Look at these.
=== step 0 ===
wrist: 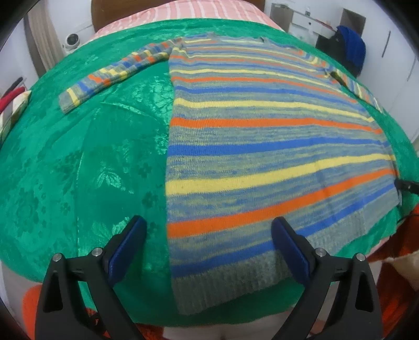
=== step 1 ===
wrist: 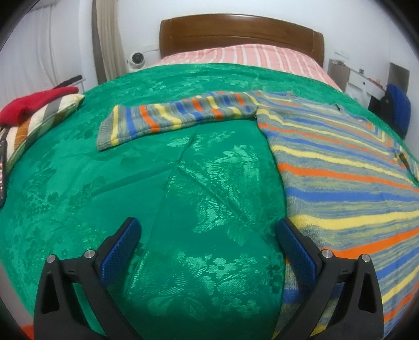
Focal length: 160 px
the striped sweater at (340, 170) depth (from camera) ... 5 in
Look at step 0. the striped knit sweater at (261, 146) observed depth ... 5 in
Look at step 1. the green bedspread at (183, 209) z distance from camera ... 4 in
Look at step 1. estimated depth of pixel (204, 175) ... 5 in
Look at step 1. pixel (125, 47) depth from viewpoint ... 59 in
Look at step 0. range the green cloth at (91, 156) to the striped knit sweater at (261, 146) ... 6 in
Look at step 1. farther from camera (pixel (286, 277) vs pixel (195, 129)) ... Pixel (195, 129)
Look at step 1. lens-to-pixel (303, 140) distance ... 7 in
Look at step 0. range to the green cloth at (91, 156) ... 5 in
